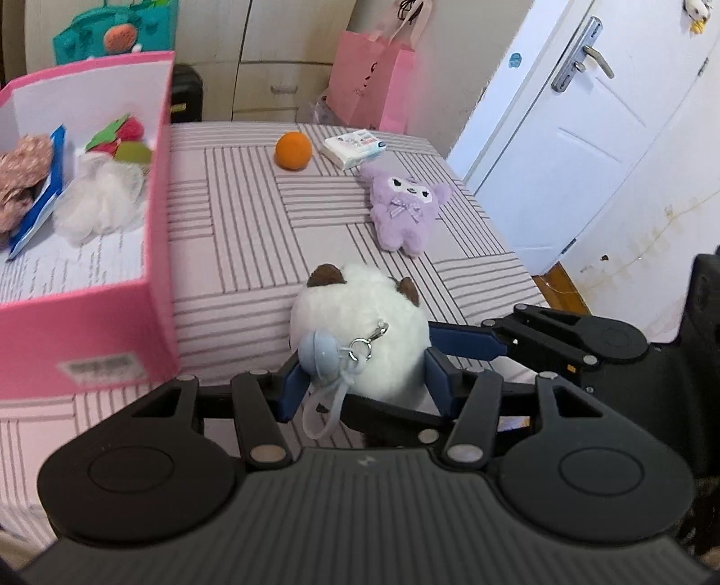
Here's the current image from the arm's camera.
<question>Does the pink paper bag near [369, 85] appear closer to the camera than the orange ball near [294, 150] in this picture? Format: JSON</question>
<answer>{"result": false}</answer>
<question>Which is nearer to us in this shot, the purple plush near [403, 204] or the point at [338, 412]? Format: JSON</question>
<answer>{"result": "point at [338, 412]"}</answer>
<question>Where along the depth axis is the point at [246, 320], counting from the camera, in centimetres? Format: JSON</question>
<answer>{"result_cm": 22.9}</answer>
